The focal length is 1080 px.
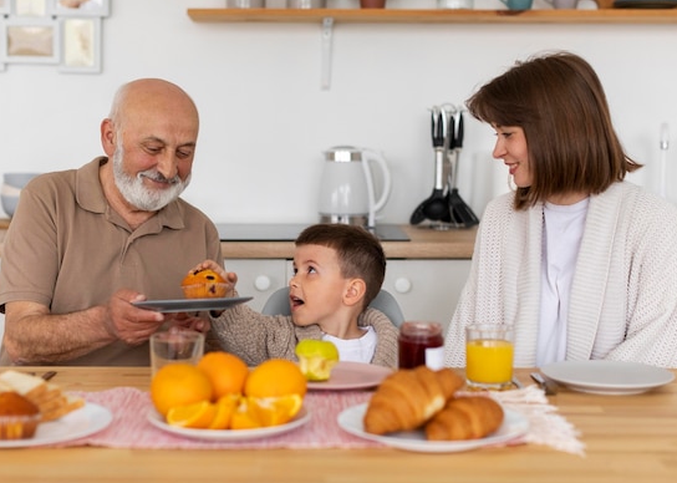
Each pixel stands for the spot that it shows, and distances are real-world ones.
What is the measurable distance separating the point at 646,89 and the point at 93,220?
7.07 ft

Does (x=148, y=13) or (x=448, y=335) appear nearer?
(x=448, y=335)

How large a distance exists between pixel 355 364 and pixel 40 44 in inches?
87.6

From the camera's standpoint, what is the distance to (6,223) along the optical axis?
137 inches

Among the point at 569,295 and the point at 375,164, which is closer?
the point at 569,295

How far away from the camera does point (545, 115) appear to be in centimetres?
235

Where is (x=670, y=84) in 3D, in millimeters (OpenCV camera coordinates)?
(1144, -543, 3714)

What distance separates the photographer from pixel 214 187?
371cm

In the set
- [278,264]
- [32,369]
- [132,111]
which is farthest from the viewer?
[278,264]

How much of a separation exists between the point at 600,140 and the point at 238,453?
131 centimetres

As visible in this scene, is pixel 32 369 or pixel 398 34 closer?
pixel 32 369

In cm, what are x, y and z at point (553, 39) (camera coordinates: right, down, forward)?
(73, -69, 368)

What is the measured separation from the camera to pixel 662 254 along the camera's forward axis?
2270 millimetres

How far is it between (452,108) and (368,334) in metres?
1.52

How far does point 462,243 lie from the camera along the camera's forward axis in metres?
3.16

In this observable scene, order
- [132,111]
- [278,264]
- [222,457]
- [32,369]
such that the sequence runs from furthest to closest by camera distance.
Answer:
1. [278,264]
2. [132,111]
3. [32,369]
4. [222,457]

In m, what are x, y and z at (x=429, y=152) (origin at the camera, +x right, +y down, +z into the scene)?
(0.31, -0.31, 3.71)

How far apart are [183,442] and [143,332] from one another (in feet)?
2.01

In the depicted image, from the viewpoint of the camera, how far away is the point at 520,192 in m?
2.48

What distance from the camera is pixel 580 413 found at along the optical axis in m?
1.57

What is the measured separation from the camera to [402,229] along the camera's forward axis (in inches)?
139

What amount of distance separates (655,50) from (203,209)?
1.65m

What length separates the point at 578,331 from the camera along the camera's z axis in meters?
2.31
